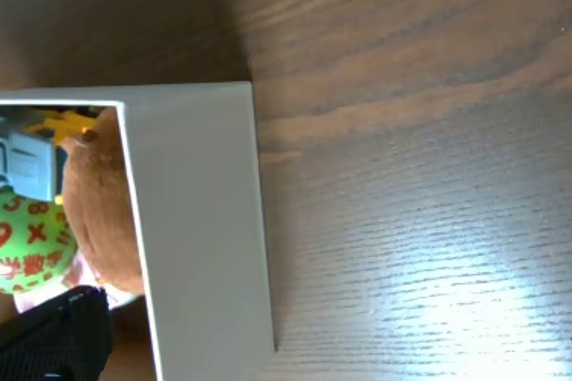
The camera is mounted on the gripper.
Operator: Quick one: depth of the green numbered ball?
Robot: 290 millimeters, roughly.
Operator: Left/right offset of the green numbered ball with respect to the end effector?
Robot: I'd say 192 millimeters left.
